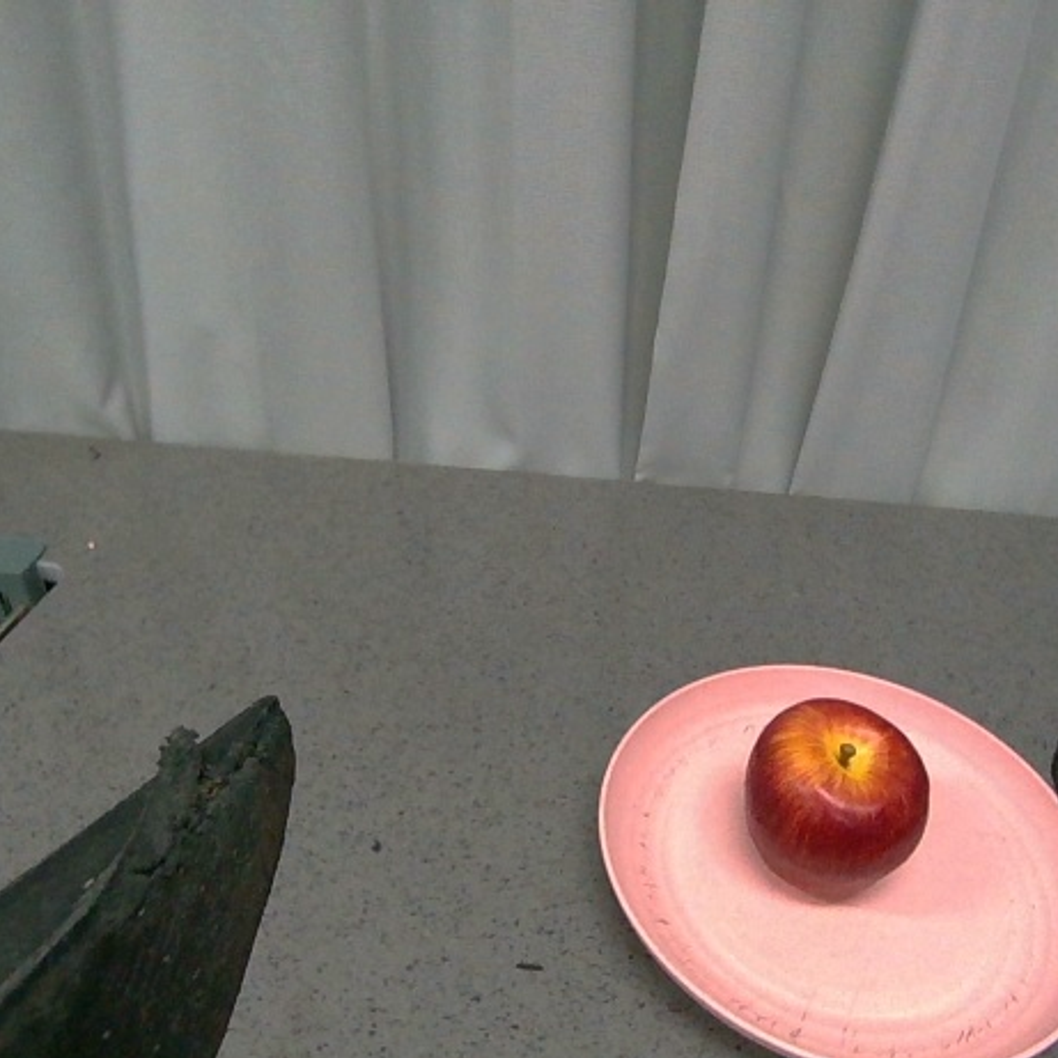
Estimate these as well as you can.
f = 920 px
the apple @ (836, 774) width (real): 8.0 cm.
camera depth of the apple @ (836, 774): 38.5 cm.
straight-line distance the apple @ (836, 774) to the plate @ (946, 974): 9.8 cm.
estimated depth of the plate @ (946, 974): 38.6 cm.
